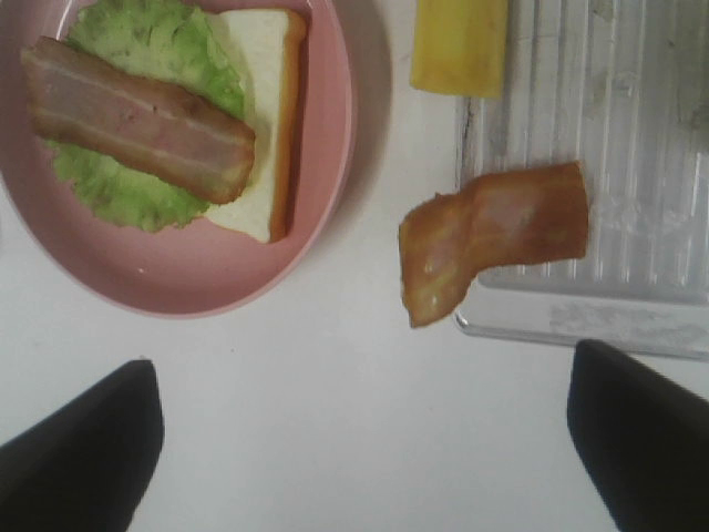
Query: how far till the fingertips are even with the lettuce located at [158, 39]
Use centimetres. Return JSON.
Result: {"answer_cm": 18.4}
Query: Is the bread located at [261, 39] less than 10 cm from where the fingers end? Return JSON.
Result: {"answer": false}
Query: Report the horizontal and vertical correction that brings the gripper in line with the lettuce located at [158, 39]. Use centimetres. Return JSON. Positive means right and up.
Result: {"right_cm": -8.9, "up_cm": 6.9}
